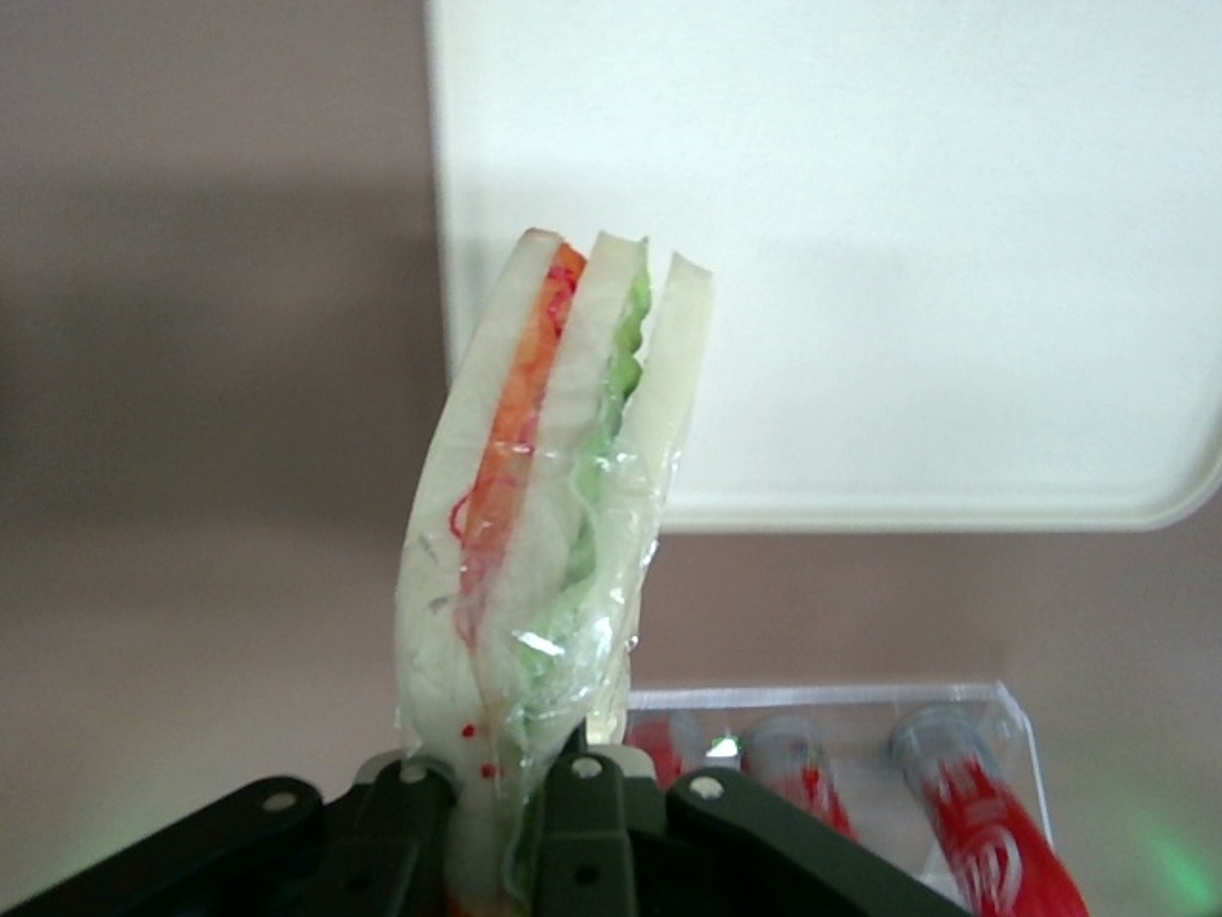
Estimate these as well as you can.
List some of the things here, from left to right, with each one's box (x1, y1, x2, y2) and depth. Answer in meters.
- white tray: [428, 0, 1222, 531]; 0.318 m
- clear plastic container: [630, 682, 1050, 904]; 0.447 m
- red bottle: [741, 714, 855, 839]; 0.438 m
- red bottle: [892, 707, 1088, 917]; 0.383 m

